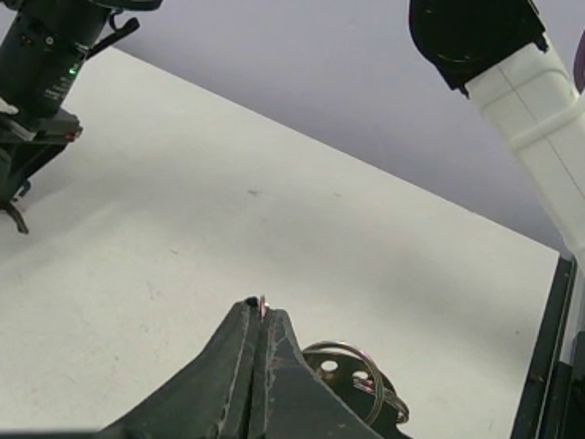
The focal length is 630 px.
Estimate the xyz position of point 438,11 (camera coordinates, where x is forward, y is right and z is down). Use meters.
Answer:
(0.378, 0.087, -0.124)

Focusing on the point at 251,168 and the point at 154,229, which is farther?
the point at 251,168

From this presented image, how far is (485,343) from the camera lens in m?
0.557

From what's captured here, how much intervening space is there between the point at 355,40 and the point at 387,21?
0.047 metres

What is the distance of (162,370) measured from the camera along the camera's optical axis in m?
0.435

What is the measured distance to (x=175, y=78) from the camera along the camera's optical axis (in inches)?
34.16

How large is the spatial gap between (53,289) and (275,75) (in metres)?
0.494

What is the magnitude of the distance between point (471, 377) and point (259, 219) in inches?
9.95

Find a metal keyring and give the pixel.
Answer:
[352, 371]

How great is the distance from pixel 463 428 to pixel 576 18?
46.5 centimetres

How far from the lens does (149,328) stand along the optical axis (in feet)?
1.529

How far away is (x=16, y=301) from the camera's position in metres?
0.453

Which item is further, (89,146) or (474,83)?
(89,146)

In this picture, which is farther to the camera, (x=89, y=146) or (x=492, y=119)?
(x=89, y=146)

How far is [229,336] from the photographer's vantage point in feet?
0.389

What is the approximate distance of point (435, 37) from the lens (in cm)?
38.7

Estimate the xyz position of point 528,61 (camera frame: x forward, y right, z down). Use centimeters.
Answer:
(38.9, 14.5, -9.7)

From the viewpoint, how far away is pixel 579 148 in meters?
0.406
